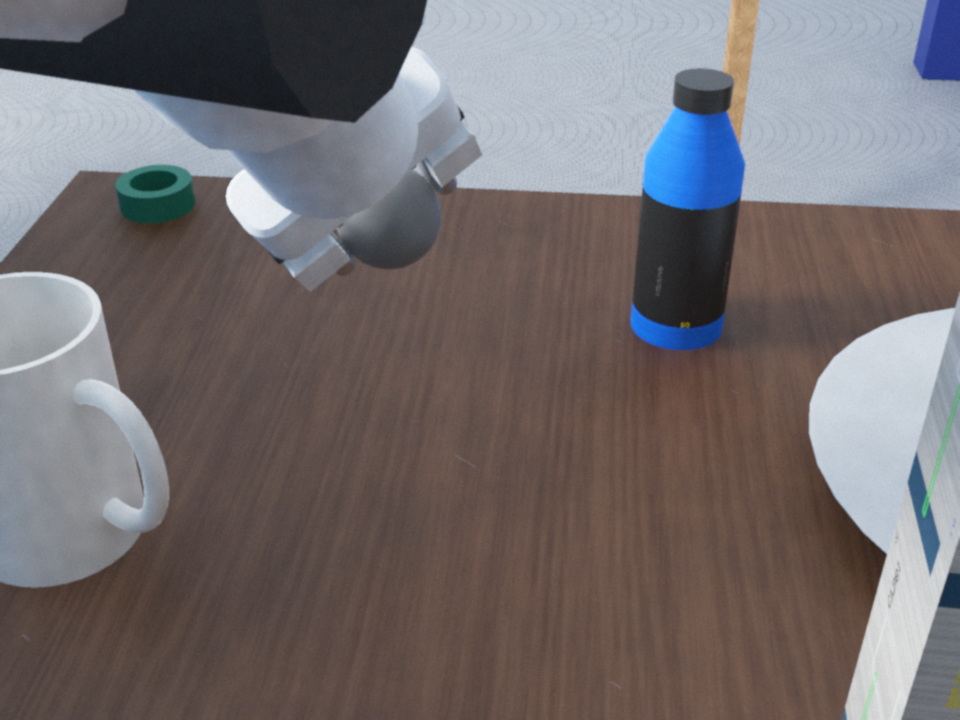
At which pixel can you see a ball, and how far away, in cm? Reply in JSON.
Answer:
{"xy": [395, 225], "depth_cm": 45.3}

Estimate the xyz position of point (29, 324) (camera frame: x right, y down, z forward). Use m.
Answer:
(-0.201, -0.016, 0.523)

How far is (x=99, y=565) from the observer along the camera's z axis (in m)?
0.520

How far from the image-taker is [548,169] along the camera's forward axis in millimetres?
2500

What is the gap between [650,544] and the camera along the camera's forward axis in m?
0.534

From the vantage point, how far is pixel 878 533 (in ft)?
1.672

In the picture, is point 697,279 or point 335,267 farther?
point 697,279

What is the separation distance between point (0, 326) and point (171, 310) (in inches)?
7.12

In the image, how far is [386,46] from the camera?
270 millimetres

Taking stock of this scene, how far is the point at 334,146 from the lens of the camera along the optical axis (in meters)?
0.340

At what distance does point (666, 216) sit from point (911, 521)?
279 mm

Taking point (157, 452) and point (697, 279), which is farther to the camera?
point (697, 279)

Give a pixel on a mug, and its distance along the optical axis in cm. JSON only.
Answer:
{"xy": [67, 438], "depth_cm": 47.9}

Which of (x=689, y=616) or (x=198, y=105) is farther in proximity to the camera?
(x=689, y=616)

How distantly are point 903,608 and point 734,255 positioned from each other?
40.2 centimetres

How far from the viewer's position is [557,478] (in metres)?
0.572

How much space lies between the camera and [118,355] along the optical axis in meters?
0.658

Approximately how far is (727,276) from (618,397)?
94mm

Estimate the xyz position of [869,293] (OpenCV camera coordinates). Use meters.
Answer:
(0.237, -0.040, 0.711)
